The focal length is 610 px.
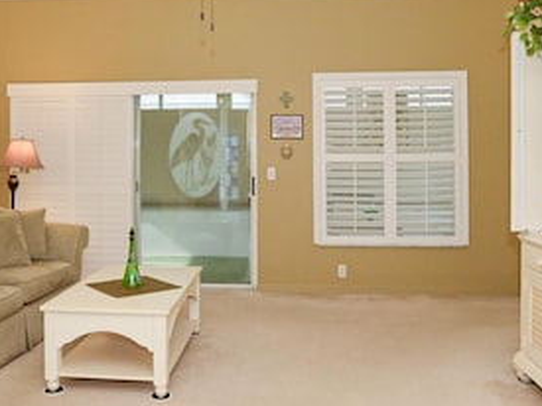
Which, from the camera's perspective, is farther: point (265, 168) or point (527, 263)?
point (265, 168)

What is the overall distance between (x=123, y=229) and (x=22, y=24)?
2.18 meters

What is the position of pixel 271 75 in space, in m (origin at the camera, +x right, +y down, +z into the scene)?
(-0.01, -1.18, 5.51)

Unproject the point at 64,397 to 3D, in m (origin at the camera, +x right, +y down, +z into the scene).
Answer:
(-1.07, 0.99, 3.12)

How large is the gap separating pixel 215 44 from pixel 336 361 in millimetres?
3083

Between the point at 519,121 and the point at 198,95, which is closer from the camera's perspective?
the point at 519,121

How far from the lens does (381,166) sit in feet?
18.2

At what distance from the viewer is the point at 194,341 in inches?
161

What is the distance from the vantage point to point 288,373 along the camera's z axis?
359 centimetres

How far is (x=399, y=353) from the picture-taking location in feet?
13.1

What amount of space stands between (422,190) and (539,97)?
6.99 ft

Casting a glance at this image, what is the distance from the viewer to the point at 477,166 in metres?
5.55

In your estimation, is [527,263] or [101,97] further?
[101,97]

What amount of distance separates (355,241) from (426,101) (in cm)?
140

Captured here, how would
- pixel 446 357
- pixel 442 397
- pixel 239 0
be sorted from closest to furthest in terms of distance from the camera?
pixel 442 397, pixel 446 357, pixel 239 0

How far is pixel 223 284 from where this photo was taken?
5.72 meters

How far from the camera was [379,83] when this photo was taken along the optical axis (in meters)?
5.49

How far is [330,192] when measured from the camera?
5577 mm

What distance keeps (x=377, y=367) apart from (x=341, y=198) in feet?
6.88

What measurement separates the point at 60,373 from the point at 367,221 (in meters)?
3.18

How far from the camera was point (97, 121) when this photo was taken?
5561 millimetres

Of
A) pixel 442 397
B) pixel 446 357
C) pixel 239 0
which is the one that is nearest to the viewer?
pixel 442 397

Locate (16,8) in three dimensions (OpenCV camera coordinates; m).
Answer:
(-2.43, -1.85, 5.46)
